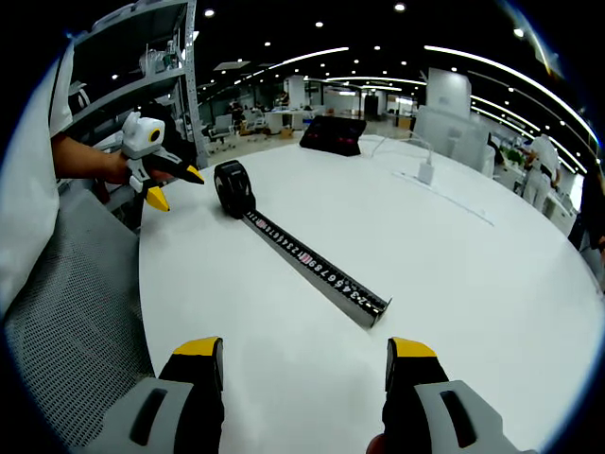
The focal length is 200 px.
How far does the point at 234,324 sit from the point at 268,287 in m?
0.06

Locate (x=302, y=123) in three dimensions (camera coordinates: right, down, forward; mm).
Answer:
(-68, -2797, 4237)

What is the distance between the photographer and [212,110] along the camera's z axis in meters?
4.37

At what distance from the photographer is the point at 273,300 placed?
7.40 inches

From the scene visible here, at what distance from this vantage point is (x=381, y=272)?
0.21 m

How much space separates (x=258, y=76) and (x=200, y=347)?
6.65 metres

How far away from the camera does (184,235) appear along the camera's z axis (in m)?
0.29

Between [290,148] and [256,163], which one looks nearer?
[256,163]

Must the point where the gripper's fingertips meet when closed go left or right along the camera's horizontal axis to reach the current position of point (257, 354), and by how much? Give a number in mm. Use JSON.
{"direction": "left", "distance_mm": 42}

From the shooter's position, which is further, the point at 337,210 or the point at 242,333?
the point at 337,210

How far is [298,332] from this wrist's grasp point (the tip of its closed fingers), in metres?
0.04

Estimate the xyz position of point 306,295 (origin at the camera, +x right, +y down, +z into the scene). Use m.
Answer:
(0.002, 0.055, 0.192)

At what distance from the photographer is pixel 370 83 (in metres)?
4.30

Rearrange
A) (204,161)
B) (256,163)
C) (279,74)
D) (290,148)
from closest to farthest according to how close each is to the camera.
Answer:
(256,163) < (290,148) < (204,161) < (279,74)

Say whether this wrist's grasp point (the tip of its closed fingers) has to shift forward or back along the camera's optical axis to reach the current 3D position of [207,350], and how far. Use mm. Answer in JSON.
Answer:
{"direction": "back", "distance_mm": 46}

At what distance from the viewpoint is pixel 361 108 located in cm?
464.9

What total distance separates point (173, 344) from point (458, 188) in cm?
62.5

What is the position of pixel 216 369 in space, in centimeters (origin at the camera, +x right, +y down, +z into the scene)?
(-4.0, 5.8, 7.0)

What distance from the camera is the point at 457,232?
0.838 feet

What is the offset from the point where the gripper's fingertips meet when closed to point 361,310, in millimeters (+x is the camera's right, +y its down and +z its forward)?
(46, 1, 40)

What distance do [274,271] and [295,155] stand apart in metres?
0.48

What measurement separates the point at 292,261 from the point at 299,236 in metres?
0.05

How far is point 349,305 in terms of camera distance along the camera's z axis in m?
0.18

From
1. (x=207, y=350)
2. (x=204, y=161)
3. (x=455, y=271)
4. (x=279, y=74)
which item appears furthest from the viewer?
(x=279, y=74)

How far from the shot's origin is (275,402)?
0.357ft

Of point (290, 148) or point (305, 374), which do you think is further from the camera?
point (290, 148)

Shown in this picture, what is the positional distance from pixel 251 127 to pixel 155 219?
204.19 inches
